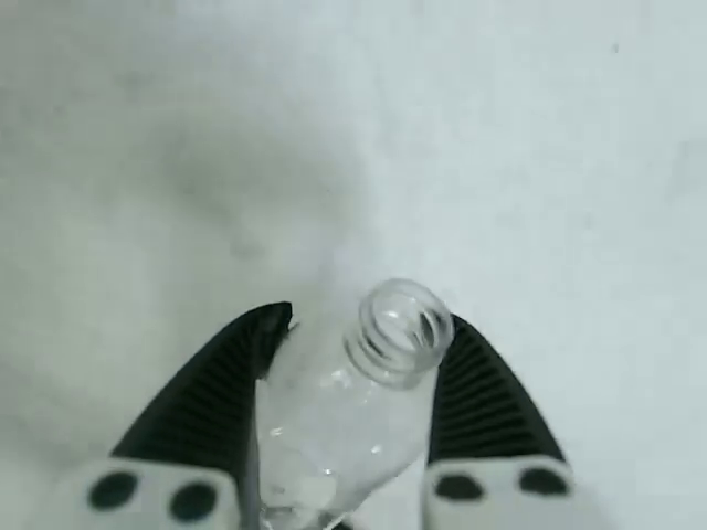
The distance from the camera to the spot at (589, 267) exceeds that to the spot at (182, 485) by 9 cm.
In this image, the depth of the spot at (111, 234) is roughly 17 cm.
The estimated distance from the spot at (60, 205) to the spot at (45, 63) is 5 cm.
